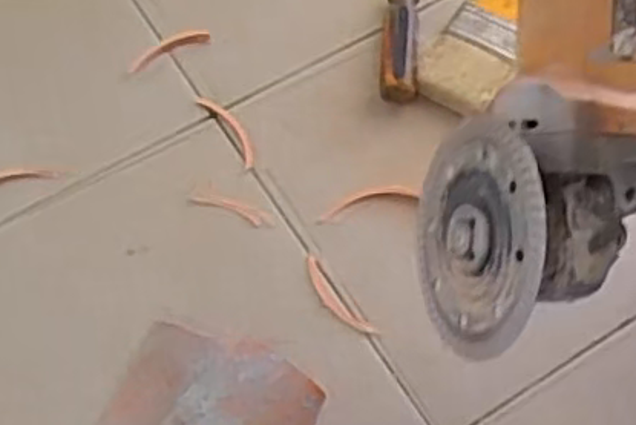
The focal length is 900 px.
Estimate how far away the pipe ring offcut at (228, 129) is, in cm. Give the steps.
Opposite edges: (199, 97), (254, 168)
True size: about 6.5 cm
Apparent size = sqrt((254 - 199)^2 + (168 - 97)^2) = 90 px
Distance = focal length * true size / apparent size = 900 * 6.5 / 90 = 65.0 cm
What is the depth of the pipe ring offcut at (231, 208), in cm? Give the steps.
Opposite edges: (192, 196), (269, 223)
True size: about 5.8 cm
Apparent size = sqrt((269 - 192)^2 + (223 - 196)^2) = 82 px
Distance = focal length * true size / apparent size = 900 * 5.8 / 82 = 63.7 cm
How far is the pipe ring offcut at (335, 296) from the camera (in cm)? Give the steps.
Opposite edges: (306, 255), (373, 336)
True size: about 7.2 cm
Apparent size = sqrt((373 - 306)^2 + (336 - 255)^2) = 105 px
Distance = focal length * true size / apparent size = 900 * 7.2 / 105 = 61.7 cm
